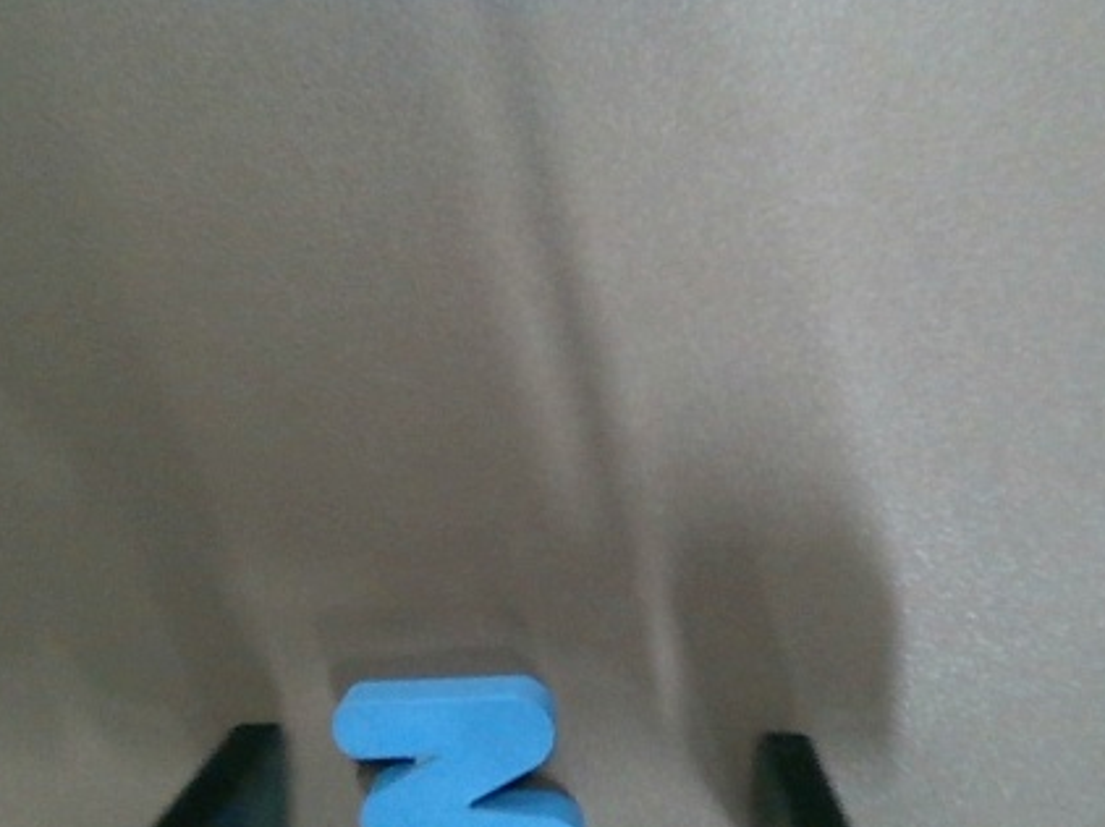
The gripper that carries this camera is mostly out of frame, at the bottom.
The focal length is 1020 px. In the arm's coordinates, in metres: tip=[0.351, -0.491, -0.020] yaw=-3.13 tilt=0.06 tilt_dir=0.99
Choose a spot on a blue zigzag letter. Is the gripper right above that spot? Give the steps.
Blue zigzag letter: at (462, 804)
Spot straight below the gripper: (523, 800)
Gap right in the image ≈ -0.007 m
Gap up in the image ≈ 0.010 m
Image right, in the arm's axes = (cos(yaw), sin(yaw)) = (cos(-3.13), sin(-3.13)) = (-1.000, -0.012)
Image up, in the arm's axes = (-sin(yaw), cos(yaw)) = (0.012, -1.000)
Move = gap right × image right + gap up × image up = -0.007 × (-1.000, -0.012) + 0.010 × (0.012, -1.000) = (0.007, -0.010) m
Target = tip + move = (0.351, -0.491) + (0.007, -0.010) = (0.358, -0.501) m
Distance to move = √(0.007² + (-0.010)²) = 0.012 m
Lined up (within 0.02 m)? 0.012 < 0.02, so yes
